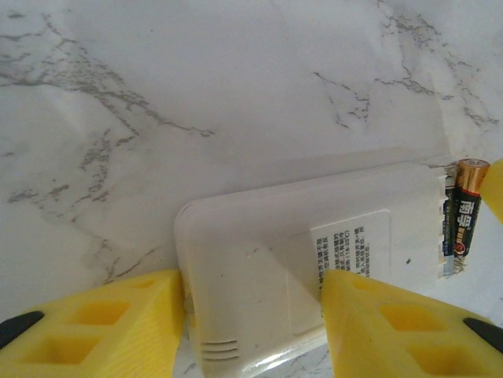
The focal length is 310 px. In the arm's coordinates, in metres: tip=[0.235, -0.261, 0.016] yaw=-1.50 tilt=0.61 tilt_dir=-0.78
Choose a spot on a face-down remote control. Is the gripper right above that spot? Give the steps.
Face-down remote control: pixel (259, 252)
Going straight down, the gripper lands at: (253, 283)
Offset right in the picture ≈ -0.003 m
Offset up in the picture ≈ 0.014 m
Picture right, in the arm's axes = (cos(yaw), sin(yaw)) = (cos(-1.50), sin(-1.50)) = (0.071, -0.997)
Picture up, in the arm's axes = (-sin(yaw), cos(yaw)) = (0.997, 0.071)
Move = offset right × picture right + offset up × picture up = -0.003 × (0.071, -0.997) + 0.014 × (0.997, 0.071) = (0.014, 0.004) m
New position = tip + move = (0.235, -0.261) + (0.014, 0.004) = (0.249, -0.257) m
Distance to move = √(0.014² + 0.004²) = 0.015 m
Lined up (within 0.02 m)? 0.015 < 0.02, so yes
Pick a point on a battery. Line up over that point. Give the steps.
Battery: pixel (464, 209)
Going straight down, the gripper lands at: (253, 283)
Offset right in the picture ≈ 0.088 m
Offset up in the picture ≈ 0.019 m
Picture right, in the arm's axes = (cos(yaw), sin(yaw)) = (cos(-1.50), sin(-1.50)) = (0.071, -0.997)
Picture up, in the arm's axes = (-sin(yaw), cos(yaw)) = (0.997, 0.071)
Move = offset right × picture right + offset up × picture up = 0.088 × (0.071, -0.997) + 0.019 × (0.997, 0.071) = (0.025, -0.086) m
New position = tip + move = (0.235, -0.261) + (0.025, -0.086) = (0.260, -0.347) m
Distance to move = √(0.025² + (-0.086)²) = 0.090 m
Already lined up (within 0.02 m)? 0.090 ≥ 0.02, so no
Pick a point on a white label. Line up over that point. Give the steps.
White label: pixel (354, 239)
Going straight down, the gripper lands at: (253, 283)
Offset right in the picture ≈ 0.030 m
Offset up in the picture ≈ 0.014 m
Picture right, in the arm's axes = (cos(yaw), sin(yaw)) = (cos(-1.50), sin(-1.50)) = (0.071, -0.997)
Picture up, in the arm's axes = (-sin(yaw), cos(yaw)) = (0.997, 0.071)
Move = offset right × picture right + offset up × picture up = 0.030 × (0.071, -0.997) + 0.014 × (0.997, 0.071) = (0.016, -0.029) m
New position = tip + move = (0.235, -0.261) + (0.016, -0.029) = (0.251, -0.290) m
Distance to move = √(0.016² + (-0.029)²) = 0.033 m
Already lined up (within 0.02 m)? 0.033 ≥ 0.02, so no
